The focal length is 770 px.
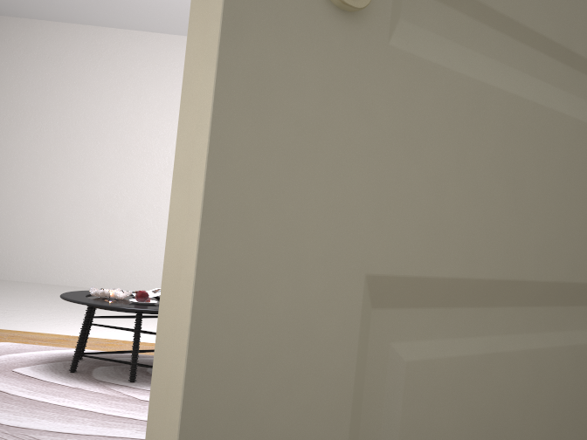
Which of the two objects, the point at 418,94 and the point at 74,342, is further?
the point at 74,342

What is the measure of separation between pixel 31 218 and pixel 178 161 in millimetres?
9892

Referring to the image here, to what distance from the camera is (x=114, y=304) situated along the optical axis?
4538mm

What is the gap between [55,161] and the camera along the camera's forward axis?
9746 mm

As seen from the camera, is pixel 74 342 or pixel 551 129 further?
pixel 74 342

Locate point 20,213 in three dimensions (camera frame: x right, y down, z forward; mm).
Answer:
(-3323, -80, 9754)

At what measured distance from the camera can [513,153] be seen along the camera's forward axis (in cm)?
51

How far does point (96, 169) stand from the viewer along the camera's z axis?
31.9 feet

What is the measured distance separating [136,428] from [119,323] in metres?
3.47

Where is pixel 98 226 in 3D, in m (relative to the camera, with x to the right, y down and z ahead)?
(-2.39, 0.08, 9.73)

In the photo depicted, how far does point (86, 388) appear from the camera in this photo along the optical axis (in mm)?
4270

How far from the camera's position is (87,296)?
4892mm

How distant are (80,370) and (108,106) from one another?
5614 millimetres

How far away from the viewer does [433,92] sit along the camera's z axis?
44 cm

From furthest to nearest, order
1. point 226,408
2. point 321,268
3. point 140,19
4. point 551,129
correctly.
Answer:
point 140,19 > point 551,129 > point 321,268 > point 226,408

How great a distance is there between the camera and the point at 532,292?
546 mm

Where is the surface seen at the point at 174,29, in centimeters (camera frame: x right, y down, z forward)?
(-143, -229, 943)

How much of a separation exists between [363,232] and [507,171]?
15 centimetres

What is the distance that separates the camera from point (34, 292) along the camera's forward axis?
28.7ft

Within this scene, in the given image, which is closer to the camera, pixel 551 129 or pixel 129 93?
pixel 551 129

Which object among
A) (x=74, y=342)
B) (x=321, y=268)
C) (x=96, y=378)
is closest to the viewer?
(x=321, y=268)

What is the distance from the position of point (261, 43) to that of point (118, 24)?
9.70 metres

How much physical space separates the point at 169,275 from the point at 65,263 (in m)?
9.76
